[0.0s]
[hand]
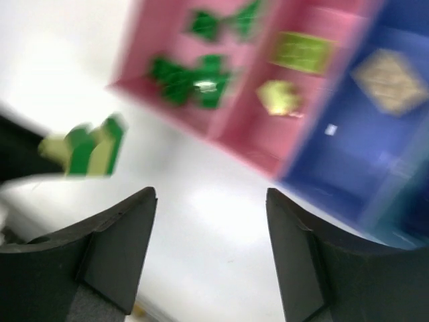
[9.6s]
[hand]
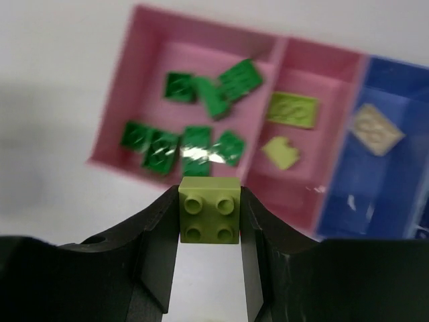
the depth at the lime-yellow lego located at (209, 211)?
Around 0.130m.
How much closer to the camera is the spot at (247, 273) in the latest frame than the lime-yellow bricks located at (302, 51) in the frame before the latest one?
0.161m.
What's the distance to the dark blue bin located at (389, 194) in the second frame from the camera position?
Around 0.260m.
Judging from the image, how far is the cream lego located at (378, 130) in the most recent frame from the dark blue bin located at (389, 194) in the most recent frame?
Around 0.066m.
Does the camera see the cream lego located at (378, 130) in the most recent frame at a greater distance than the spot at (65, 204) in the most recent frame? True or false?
False.
